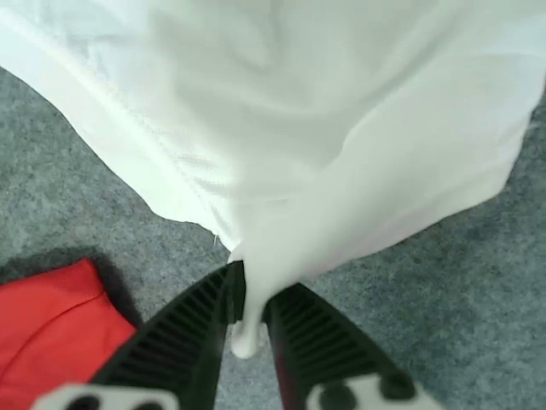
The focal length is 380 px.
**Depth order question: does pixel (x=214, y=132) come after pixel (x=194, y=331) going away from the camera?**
yes

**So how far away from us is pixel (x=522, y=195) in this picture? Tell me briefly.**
18.3 cm.

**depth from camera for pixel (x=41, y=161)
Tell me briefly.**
The camera is 17.6 cm from pixel (x=41, y=161).

